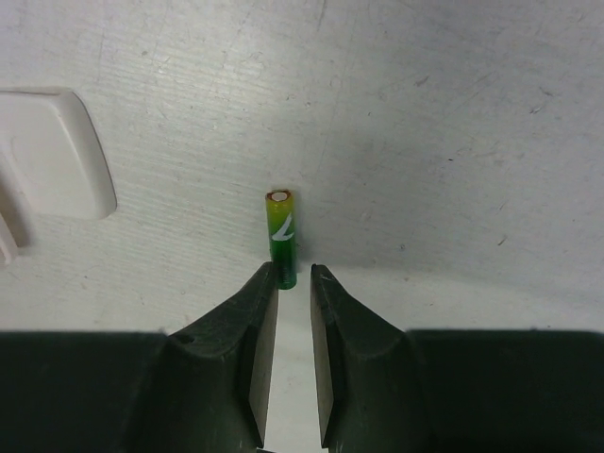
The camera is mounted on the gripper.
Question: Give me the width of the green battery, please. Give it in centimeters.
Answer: 1.0

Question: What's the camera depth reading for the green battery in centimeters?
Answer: 13.4

